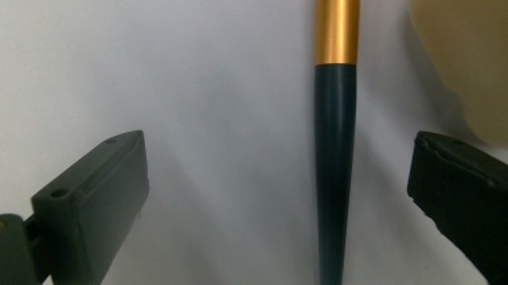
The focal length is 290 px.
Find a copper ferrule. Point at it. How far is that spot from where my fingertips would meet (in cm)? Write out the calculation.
Where the fingertips would meet: at (273, 145), depth ≈ 11.2 cm
Copper ferrule: at (340, 26), depth ≈ 11.3 cm
Ahead = object depth − fingertip depth = 11.3 − 11.2 = 0.1 cm
Right of the fingertips ≈ 2.6 cm
Down from the fingertips ≈ -4.6 cm
Total distance = √(ahead² + right² + down²) = √(0.1² + 2.6² + (-4.6)²) = 5.3 cm
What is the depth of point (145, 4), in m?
0.14
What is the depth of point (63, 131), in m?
0.14
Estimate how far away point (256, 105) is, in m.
0.13
